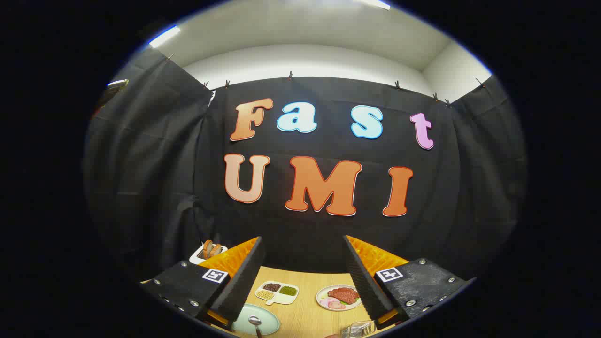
**Where along the depth axis is pixel (268, 111), counting from the camera, in cm?**
84.6 centimeters

**Estimate how far from the lens pixel (240, 103) is. Measure in cm.**
89.1 centimeters

**Please tell me the depth of pixel (305, 268) as seen from the camera. Measure in cm.**
75.1 centimeters

**Report the point-to-point distance between pixel (387, 83) and pixel (261, 124). Measure in cm.**
93.9 centimeters

**Find the distance between pixel (334, 265) and the camera. Measure in cm.**
72.5 centimeters

**Pixel (268, 111) from pixel (240, 103), distance, in cm?**
25.6 centimeters

**So how far away from us is pixel (261, 124) in this picture, in cm?**
84.2 centimeters

**How far from the camera would you say pixel (365, 96) is, in cm?**
76.4 centimeters

